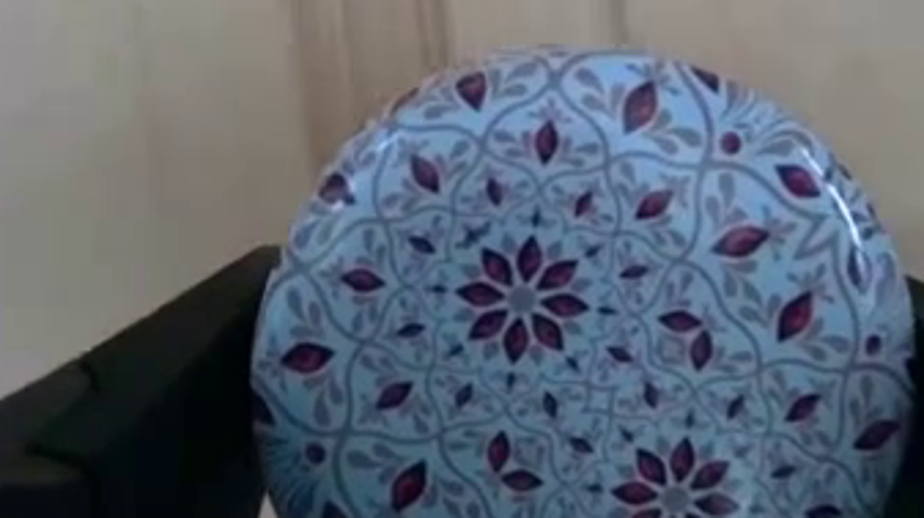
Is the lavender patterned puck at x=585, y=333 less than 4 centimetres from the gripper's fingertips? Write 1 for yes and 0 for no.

1

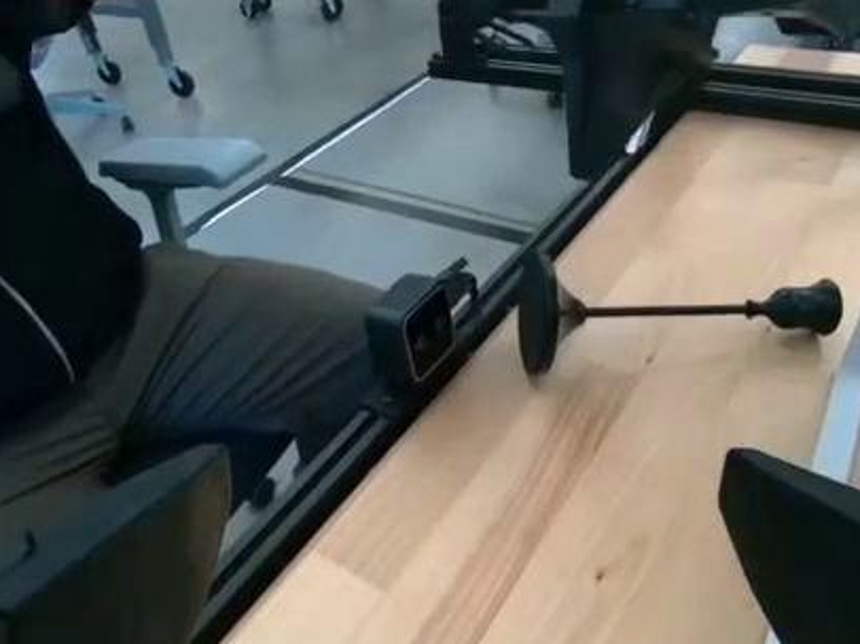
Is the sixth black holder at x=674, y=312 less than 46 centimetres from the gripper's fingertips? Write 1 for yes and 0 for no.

1

